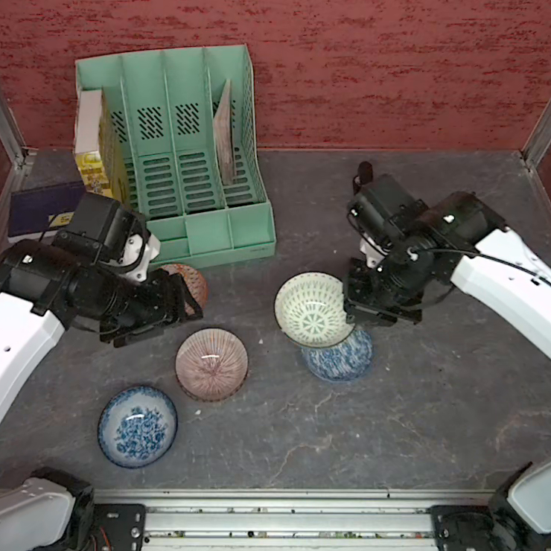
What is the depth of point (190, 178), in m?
1.190
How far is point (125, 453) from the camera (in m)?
0.809
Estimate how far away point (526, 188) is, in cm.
119.6
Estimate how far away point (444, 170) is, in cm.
120.9
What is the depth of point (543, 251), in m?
1.073
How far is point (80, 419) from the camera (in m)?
0.859
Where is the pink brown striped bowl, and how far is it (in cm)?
(211, 362), 88.9 cm
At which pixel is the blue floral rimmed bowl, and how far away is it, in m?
(138, 426), 0.839 m
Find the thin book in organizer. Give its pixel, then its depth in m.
(226, 149), 1.125 m
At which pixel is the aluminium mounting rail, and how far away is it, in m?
(190, 535), 0.767 m
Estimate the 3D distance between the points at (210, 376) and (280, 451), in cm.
15.7
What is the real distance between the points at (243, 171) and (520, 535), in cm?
79.8
